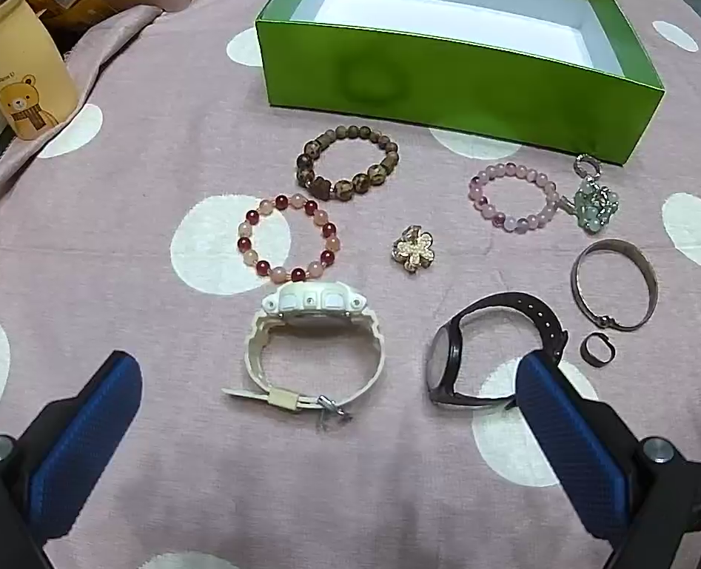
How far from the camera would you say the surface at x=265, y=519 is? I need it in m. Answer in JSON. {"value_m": 0.187}
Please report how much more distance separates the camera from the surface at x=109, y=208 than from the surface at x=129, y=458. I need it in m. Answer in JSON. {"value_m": 0.071}
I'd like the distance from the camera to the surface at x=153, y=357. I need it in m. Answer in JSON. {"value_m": 0.221}
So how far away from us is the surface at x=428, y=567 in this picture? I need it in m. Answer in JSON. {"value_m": 0.177}
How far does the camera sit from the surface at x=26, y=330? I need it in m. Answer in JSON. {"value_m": 0.222}
